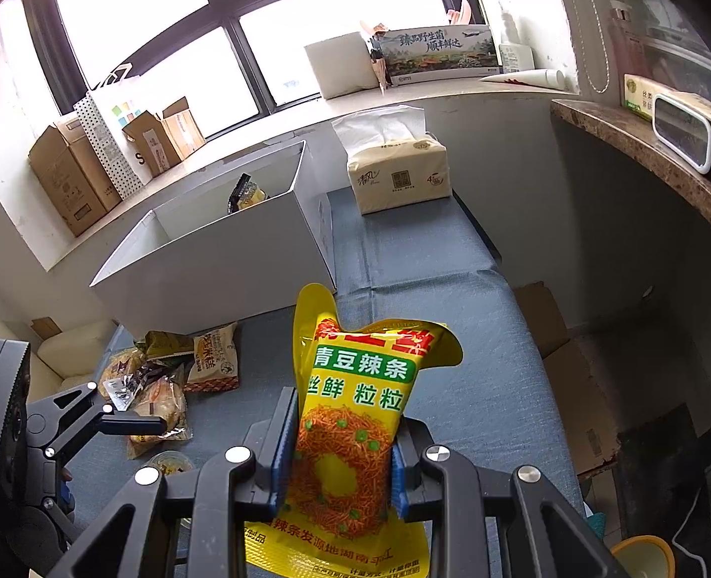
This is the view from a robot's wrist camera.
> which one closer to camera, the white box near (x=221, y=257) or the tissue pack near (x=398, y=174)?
white box
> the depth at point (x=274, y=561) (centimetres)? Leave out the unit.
7.5
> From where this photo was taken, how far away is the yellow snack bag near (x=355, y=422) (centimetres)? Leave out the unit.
8.8
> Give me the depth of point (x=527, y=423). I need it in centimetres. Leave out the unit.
17.2
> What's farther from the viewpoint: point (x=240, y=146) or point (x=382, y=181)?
point (x=240, y=146)
